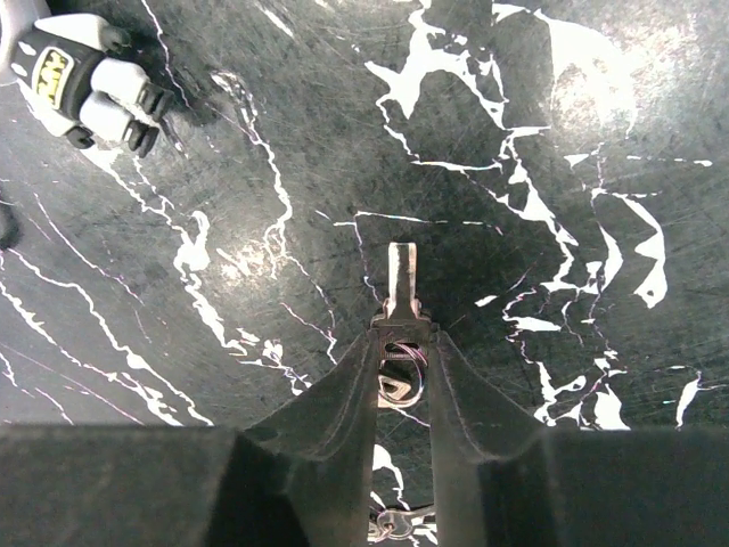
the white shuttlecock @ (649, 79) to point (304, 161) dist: white shuttlecock not found
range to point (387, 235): 13 centimeters
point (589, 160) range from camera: 11 centimeters
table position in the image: (723, 228)
